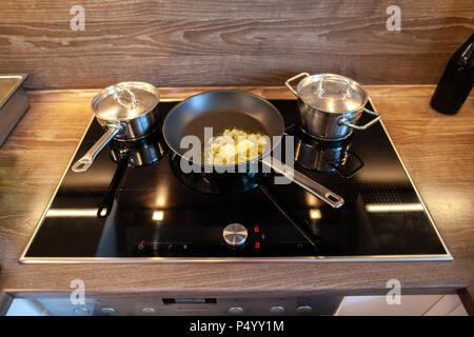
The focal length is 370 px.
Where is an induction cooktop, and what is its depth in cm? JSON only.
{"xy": [235, 207], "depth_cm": 73.1}
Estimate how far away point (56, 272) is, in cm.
64.2
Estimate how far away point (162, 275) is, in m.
0.638
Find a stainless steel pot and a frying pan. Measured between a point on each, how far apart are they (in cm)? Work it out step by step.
Stainless steel pot: at (330, 105), depth ≈ 80.6 cm
Frying pan: at (240, 118), depth ≈ 91.6 cm
Gap across the image ≈ 19.7 cm
Depth gap = 91.6 - 80.6 = 11.0 cm
Distance = sqrt(gap across the image^2 + depth gap^2) = sqrt(19.7^2 + 11.0^2) = 22.6 cm
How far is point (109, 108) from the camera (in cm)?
83.4
